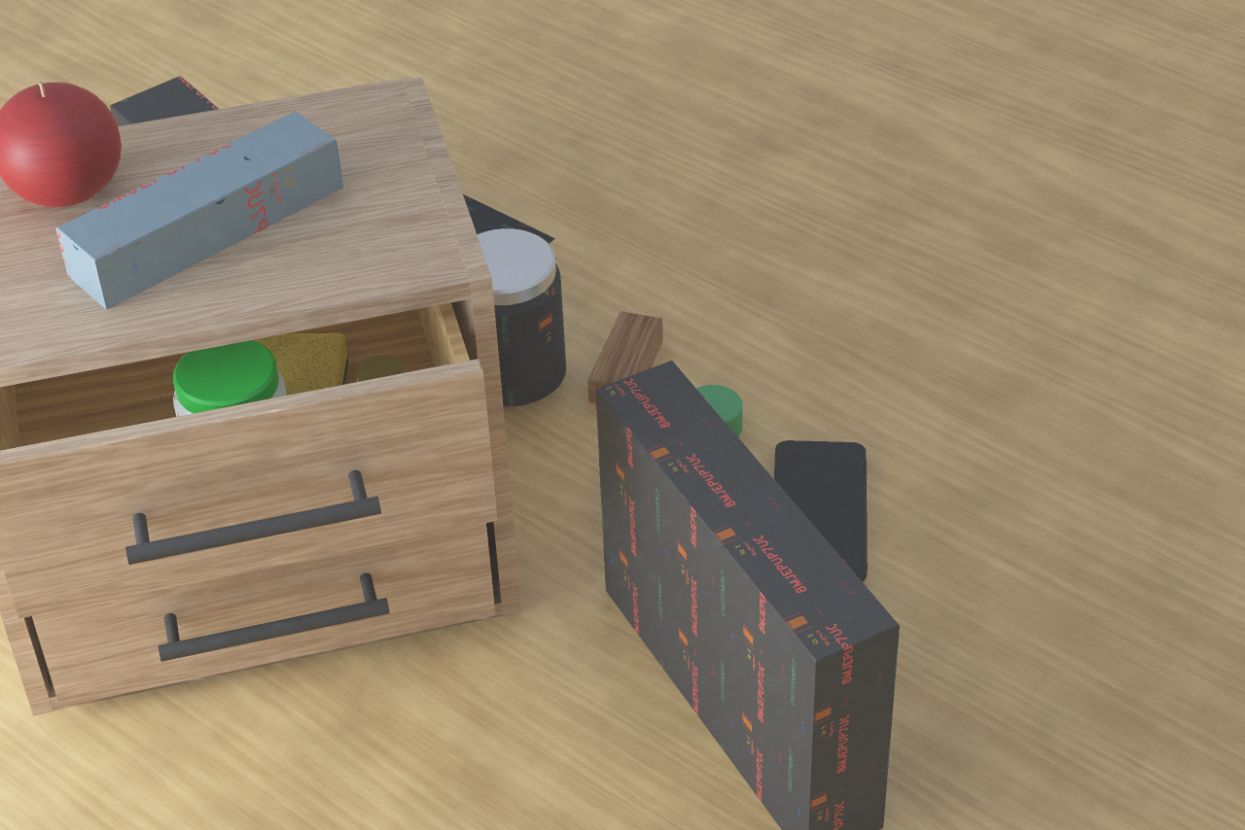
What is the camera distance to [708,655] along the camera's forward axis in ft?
4.732

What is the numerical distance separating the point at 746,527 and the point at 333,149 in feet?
1.169

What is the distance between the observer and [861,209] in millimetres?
1909

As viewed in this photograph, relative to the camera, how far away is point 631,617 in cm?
155.8

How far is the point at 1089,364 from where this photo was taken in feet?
5.753

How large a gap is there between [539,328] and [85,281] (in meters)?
0.418

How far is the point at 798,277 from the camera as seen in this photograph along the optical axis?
1844mm

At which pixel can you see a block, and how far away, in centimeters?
[626,350], 174.4 centimeters

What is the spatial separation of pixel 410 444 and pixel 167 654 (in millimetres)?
234

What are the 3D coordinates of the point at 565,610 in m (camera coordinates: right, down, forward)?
(-0.040, 0.138, 1.579)

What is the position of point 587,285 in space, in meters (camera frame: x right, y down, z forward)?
(-0.028, -0.107, 1.844)

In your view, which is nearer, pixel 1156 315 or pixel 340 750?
pixel 340 750

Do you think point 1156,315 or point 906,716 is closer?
point 906,716

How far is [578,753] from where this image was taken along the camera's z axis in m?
1.484

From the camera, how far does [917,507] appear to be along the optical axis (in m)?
1.643

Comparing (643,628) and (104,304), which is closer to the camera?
(104,304)

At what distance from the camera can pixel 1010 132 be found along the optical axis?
198.4 cm

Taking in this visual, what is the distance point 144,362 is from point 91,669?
21.4 centimetres
